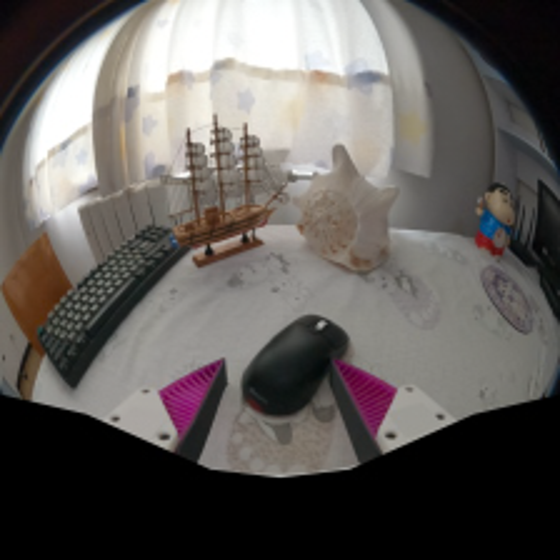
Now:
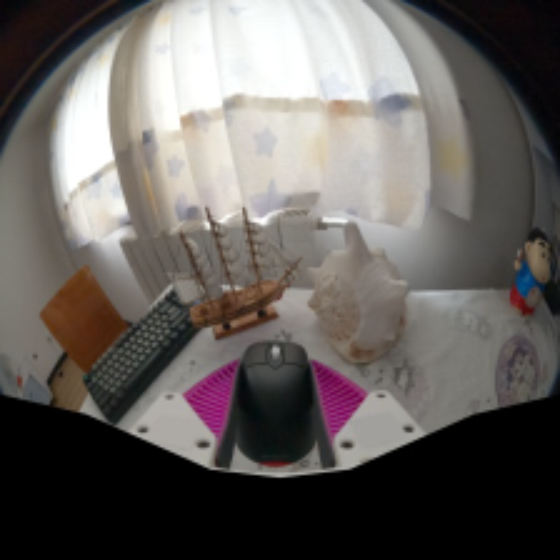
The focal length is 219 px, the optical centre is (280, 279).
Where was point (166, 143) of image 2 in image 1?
[145, 102]
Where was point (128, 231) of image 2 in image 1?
[88, 198]
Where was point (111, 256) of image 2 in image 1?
[66, 231]
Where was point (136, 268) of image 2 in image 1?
[92, 239]
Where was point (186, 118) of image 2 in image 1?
[175, 76]
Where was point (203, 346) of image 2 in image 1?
[185, 274]
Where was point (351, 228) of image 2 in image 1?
[338, 150]
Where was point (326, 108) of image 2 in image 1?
[306, 76]
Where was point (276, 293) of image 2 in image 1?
[263, 215]
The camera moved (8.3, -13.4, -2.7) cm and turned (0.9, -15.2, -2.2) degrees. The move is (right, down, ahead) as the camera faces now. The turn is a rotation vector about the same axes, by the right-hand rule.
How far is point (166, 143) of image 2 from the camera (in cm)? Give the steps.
Same point in image 1: (145, 102)
Lens distortion: too large to triangulate
Depth ≈ 52.7 cm
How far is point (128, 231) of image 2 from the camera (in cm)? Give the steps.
Same point in image 1: (88, 198)
Lens distortion: too large to triangulate
Depth ≈ 79.8 cm
